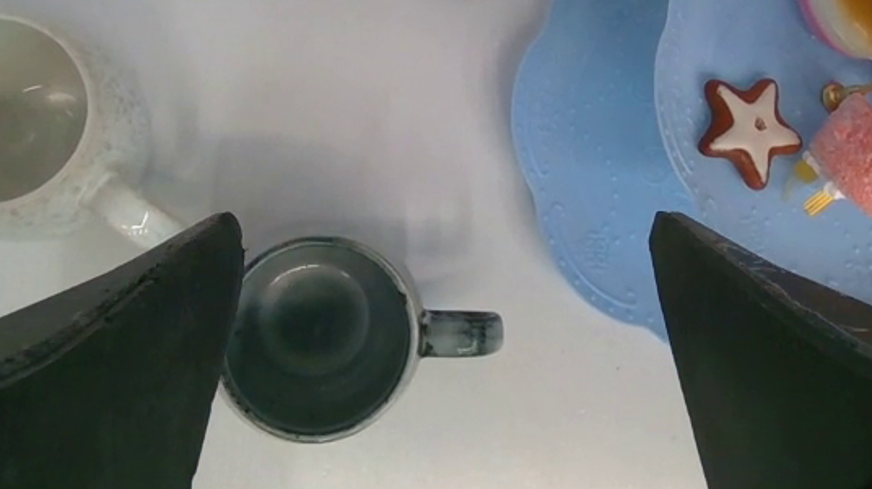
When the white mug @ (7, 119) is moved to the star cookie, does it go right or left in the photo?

right

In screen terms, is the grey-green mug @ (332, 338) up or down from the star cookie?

down

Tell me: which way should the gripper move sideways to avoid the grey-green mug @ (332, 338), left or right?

right

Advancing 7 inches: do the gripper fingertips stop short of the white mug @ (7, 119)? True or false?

False

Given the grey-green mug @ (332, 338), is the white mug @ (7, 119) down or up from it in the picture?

up

